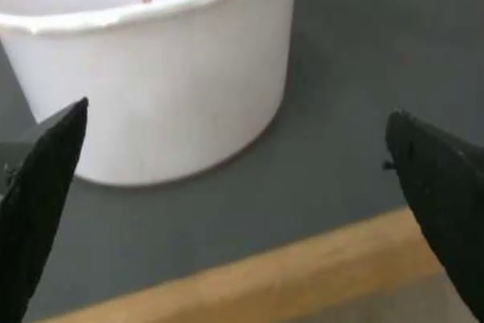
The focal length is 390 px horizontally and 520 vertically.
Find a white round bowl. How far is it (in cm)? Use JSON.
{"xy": [158, 18], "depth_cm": 18.2}
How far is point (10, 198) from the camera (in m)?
0.08
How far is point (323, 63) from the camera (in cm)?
32.4
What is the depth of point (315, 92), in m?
0.29
